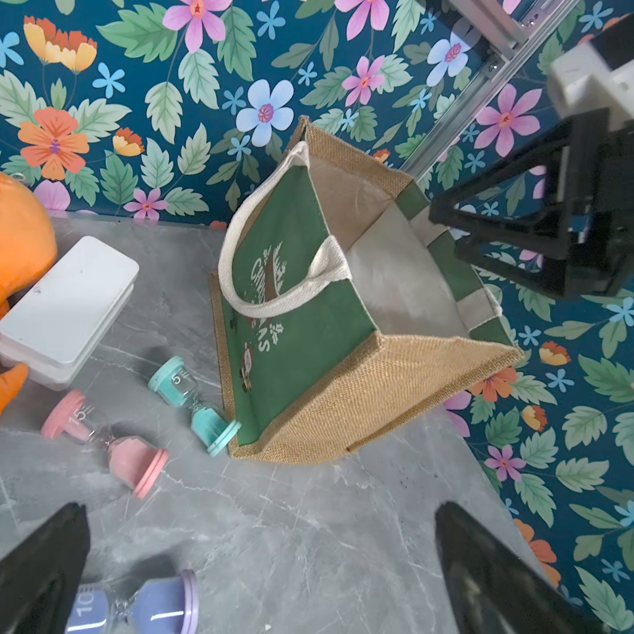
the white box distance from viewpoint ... 31.4 centimetres.
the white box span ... 13.8 centimetres.
